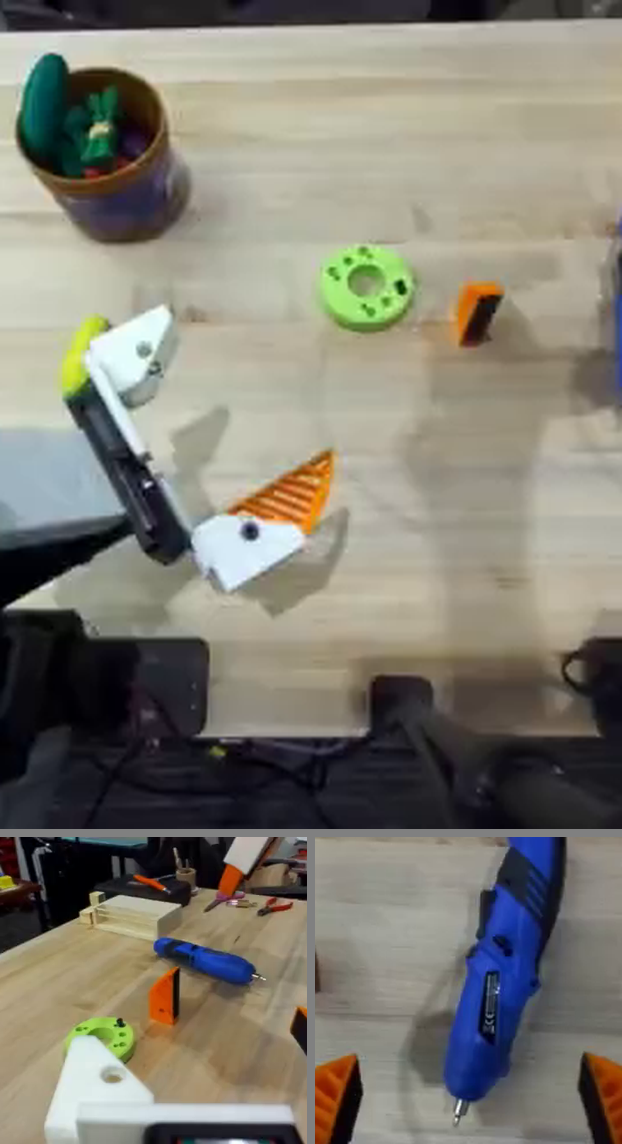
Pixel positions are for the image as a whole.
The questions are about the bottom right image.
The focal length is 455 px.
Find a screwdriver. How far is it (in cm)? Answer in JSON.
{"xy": [500, 975], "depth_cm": 31.0}
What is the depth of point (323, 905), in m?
0.351
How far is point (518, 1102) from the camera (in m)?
0.365
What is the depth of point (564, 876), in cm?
31.8
